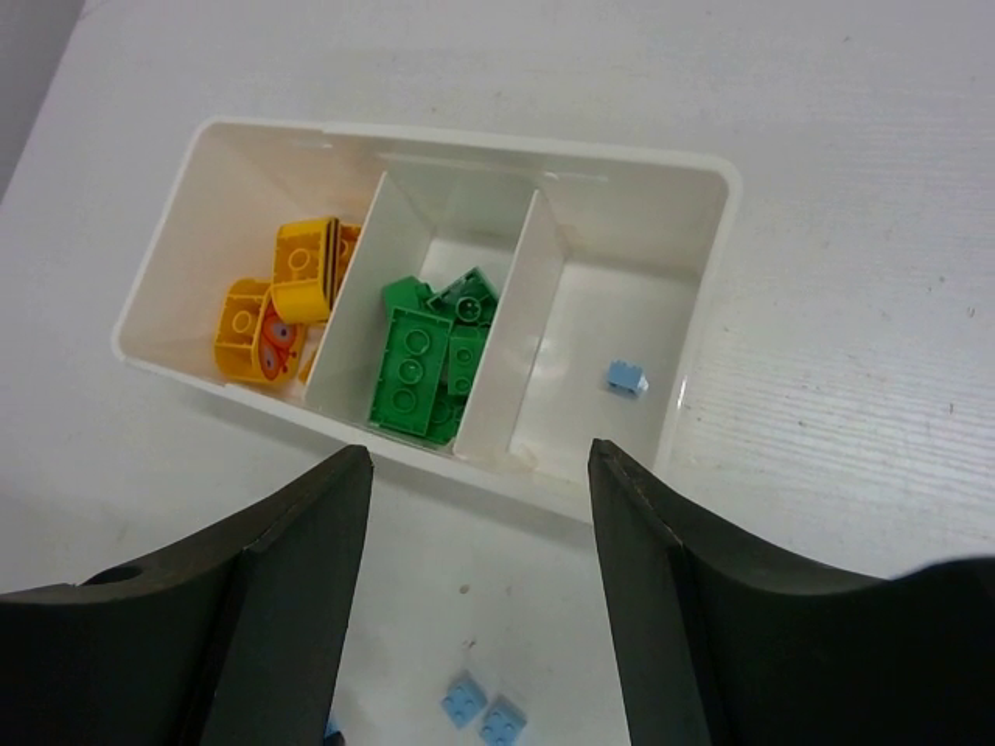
Which direction, right or left from the camera's perspective, does the yellow-orange lego at pixel <257, 348> travel if someone pushes it directly away from the small blue brick at pixel <464, 700>? Answer: left
From the camera's view, does putting your hand on the right side of the small blue brick at pixel <464, 700> and pushing move the small blue brick at pixel <464, 700> toward the yellow-orange lego at pixel <257, 348>? Answer: yes
